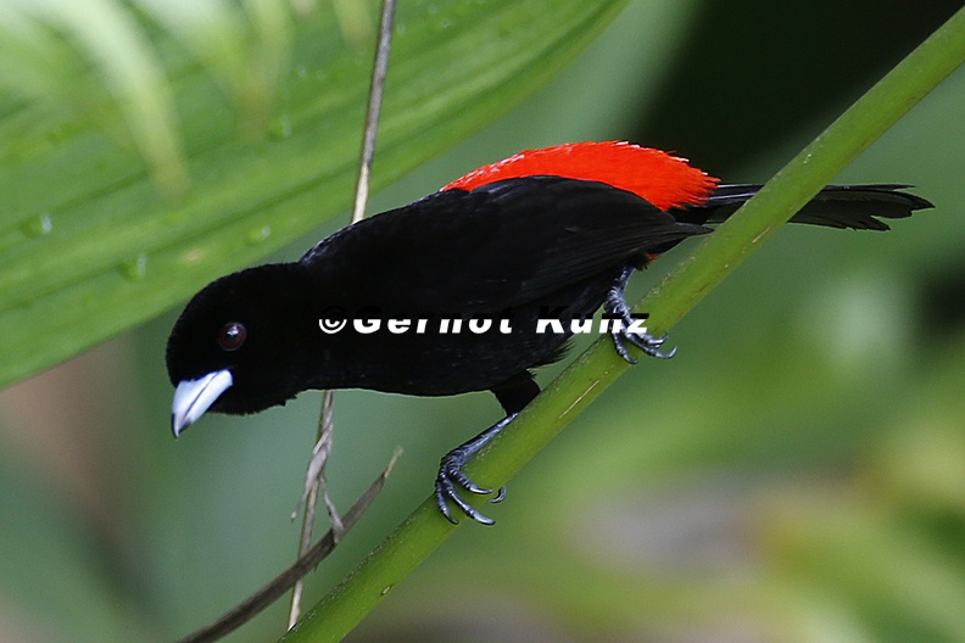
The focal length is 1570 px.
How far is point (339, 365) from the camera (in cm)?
31.9
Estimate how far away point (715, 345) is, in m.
0.408
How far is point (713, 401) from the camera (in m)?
0.409
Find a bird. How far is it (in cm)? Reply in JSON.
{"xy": [470, 288], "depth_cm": 31.7}
